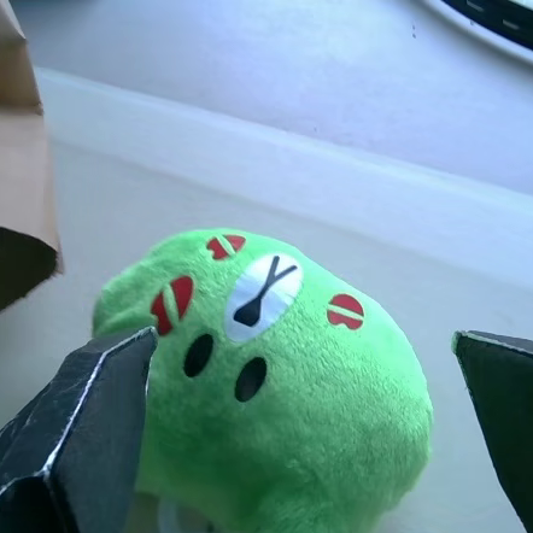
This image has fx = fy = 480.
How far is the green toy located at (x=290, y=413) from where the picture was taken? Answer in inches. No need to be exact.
Close to 4 in.
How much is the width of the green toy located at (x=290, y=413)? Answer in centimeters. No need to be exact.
I'd estimate 10 cm.
